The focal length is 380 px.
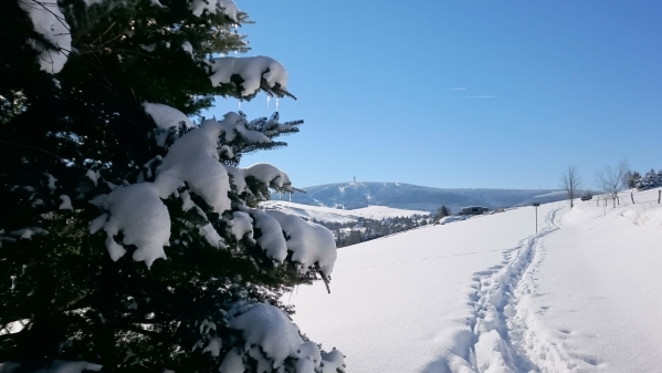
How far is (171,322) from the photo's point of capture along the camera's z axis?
2068 millimetres

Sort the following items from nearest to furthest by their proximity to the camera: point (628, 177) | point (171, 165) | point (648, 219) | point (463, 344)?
1. point (171, 165)
2. point (463, 344)
3. point (648, 219)
4. point (628, 177)

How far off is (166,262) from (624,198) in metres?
55.3

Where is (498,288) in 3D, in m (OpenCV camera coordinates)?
(4.27, 2.59, 9.68)

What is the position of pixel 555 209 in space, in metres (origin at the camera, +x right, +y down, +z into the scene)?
(30.32, 3.15, 51.61)

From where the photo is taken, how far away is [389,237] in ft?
113

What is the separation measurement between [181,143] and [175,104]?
0.98 meters

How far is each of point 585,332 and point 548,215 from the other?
136ft

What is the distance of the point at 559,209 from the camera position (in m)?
51.3

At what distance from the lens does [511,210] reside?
52.8 meters

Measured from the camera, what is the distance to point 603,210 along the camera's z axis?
3161cm

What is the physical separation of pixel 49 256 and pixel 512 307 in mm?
8418

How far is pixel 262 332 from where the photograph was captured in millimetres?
1706

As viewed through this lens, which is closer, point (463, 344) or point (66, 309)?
point (66, 309)

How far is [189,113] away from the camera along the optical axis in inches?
100

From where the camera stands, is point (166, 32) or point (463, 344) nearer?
point (166, 32)

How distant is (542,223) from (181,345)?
37.2m

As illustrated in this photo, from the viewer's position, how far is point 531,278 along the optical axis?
36.2ft

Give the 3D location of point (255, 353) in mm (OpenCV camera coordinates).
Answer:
(-332, 734, 1654)

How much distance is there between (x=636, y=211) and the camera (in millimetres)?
20507

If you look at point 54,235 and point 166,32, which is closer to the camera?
point 54,235

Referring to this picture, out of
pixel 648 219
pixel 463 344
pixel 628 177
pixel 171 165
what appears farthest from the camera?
pixel 628 177

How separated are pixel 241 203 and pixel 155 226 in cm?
55
